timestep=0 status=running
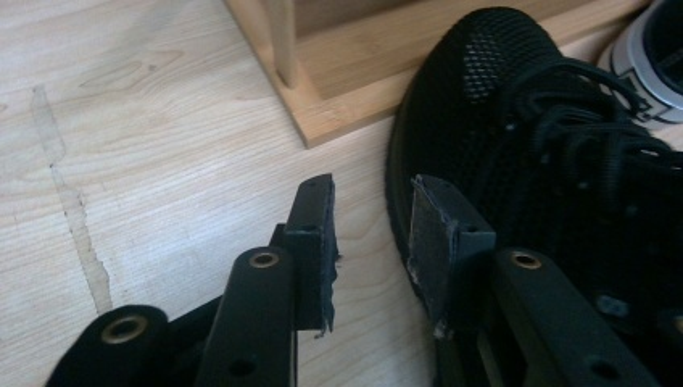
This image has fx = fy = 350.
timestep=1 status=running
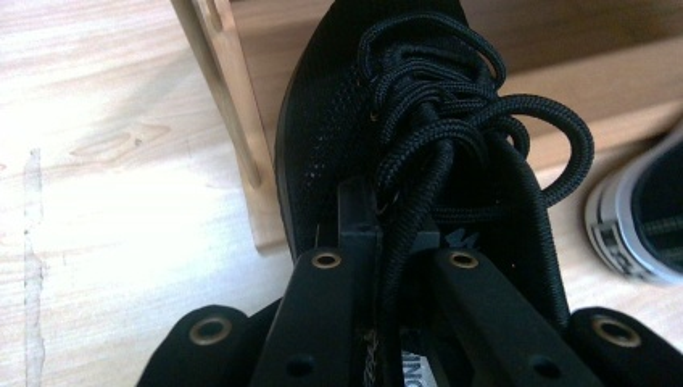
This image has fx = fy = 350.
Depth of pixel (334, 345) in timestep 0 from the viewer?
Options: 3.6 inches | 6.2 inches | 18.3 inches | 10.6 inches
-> 6.2 inches
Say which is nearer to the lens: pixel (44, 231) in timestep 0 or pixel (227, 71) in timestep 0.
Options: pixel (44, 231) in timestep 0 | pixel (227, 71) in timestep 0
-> pixel (44, 231) in timestep 0
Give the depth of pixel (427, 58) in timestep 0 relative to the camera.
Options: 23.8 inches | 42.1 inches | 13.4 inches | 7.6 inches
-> 7.6 inches
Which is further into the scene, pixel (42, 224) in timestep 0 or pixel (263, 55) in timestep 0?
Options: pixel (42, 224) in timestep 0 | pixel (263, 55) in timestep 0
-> pixel (263, 55) in timestep 0
